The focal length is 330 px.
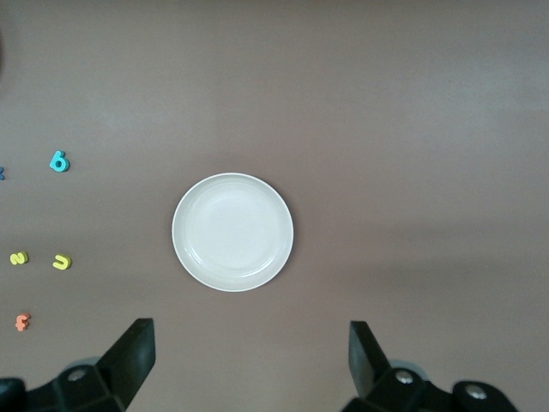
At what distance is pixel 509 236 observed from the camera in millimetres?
555

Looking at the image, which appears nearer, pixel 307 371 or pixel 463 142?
pixel 463 142

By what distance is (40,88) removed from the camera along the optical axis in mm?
538

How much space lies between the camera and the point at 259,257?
1.853ft

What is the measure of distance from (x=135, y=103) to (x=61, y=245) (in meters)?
0.280

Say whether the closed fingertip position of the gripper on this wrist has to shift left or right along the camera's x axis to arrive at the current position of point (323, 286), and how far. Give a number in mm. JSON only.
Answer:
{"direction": "right", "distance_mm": 92}

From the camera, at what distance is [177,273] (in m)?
0.579

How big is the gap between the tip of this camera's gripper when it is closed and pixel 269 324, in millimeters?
450

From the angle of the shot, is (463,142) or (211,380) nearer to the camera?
(463,142)

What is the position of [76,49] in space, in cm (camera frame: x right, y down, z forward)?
(-32.1, -25.4, 52.7)

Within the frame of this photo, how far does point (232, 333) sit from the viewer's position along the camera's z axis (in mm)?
593

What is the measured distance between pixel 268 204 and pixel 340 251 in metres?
0.146

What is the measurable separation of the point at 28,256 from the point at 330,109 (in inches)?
22.85

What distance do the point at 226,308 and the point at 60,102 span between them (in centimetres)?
44.4

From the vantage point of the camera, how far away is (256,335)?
592mm

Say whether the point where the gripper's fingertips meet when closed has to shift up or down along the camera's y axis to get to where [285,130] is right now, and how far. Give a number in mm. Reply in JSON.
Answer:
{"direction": "up", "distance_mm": 185}

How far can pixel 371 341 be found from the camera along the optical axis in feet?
0.418

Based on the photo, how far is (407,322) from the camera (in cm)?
58.0

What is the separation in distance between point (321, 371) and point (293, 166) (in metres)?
0.371

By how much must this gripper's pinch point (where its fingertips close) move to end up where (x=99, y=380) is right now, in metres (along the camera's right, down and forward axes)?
(-0.047, -0.003, -0.057)

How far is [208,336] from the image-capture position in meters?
0.595

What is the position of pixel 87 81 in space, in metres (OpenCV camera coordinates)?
(-0.306, -0.205, 0.534)

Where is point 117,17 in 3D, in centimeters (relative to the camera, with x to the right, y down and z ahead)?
(-25.2, -30.0, 51.9)

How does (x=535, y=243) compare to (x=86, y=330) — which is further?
(x=86, y=330)

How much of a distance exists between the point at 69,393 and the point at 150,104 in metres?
0.514
